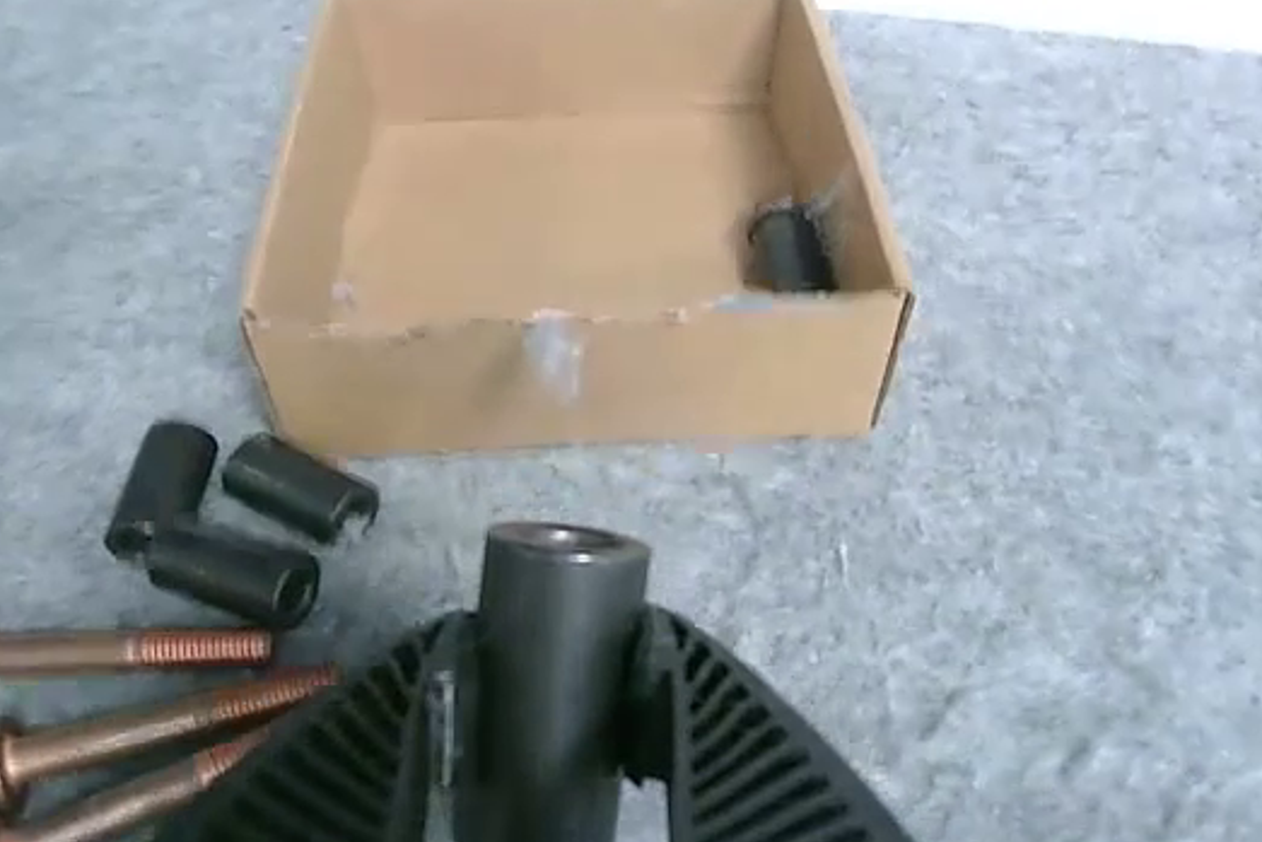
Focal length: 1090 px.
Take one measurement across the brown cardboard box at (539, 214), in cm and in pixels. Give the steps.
Physical size ~ 15.0 cm
Edges: (260, 224), (885, 203)
Apparent size = sqrt((885 - 260)**2 + (224 - 203)**2) = 625 px
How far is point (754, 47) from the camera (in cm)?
36.0
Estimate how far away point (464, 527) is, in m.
0.264
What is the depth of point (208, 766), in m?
0.221
